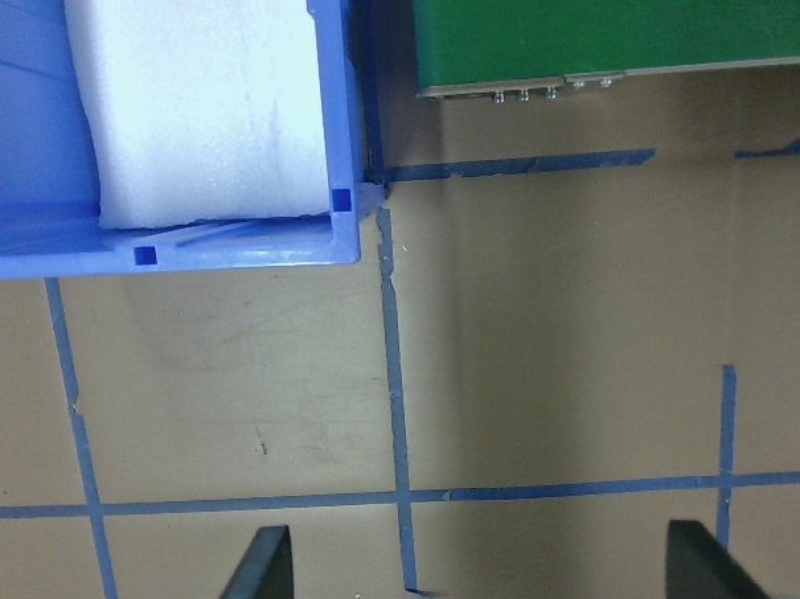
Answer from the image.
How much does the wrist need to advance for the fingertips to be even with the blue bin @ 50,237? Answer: 0.203 meters.
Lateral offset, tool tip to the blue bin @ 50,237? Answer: Left by 0.232 meters.
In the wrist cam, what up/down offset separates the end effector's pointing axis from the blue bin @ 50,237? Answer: Up by 0.083 meters.
